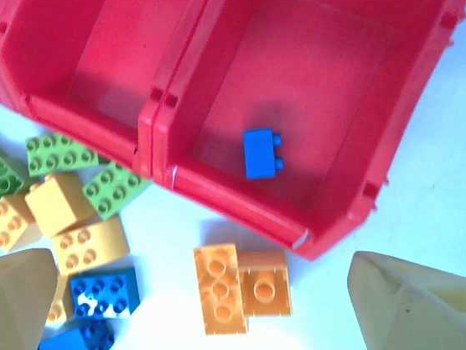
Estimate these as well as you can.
Operator: If the gripper's lateral error is its position minus the orange-yellow brick @ <10, 223>'s, with leftward positive in the camera view, is that error positive or negative? Format: JSON
Robot: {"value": "negative"}
Operator: Which of the yellow lego @ <59, 205> or the blue brick @ <103, 295> has the larger y coordinate if y increases upward in the image? Format: JSON
Robot: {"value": "the yellow lego"}
Operator: If this image were rotated 180 degrees, on which side of the orange-yellow brick @ <10, 223> would the blue brick @ <103, 295> be, right or left? Format: JSON
Robot: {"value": "left"}
Operator: Suppose the orange brick @ <219, 283> slid a tiny bit right within the picture. Would its on-screen distance from the yellow lego @ <59, 205> grow? Format: JSON
Robot: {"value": "yes"}
Operator: To help a person at the camera spot the yellow lego @ <59, 205>, should I tell them it's right or left of the orange brick @ <219, 283>? Format: JSON
Robot: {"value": "left"}
